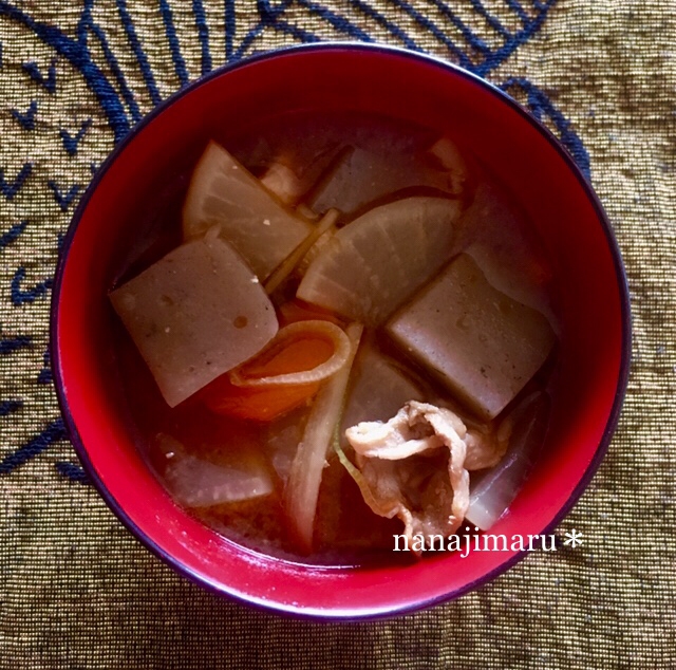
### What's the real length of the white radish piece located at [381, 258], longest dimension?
roughly 38 millimetres

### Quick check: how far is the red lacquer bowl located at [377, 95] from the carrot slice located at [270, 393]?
roughly 70 millimetres

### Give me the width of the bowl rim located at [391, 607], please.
roughly 115 millimetres

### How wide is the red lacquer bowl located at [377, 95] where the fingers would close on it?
roughly 120 millimetres

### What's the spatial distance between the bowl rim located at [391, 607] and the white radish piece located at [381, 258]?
roughly 74 millimetres

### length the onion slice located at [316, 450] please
roughly 49 millimetres

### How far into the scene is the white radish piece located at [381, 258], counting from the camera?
roughly 249 millimetres

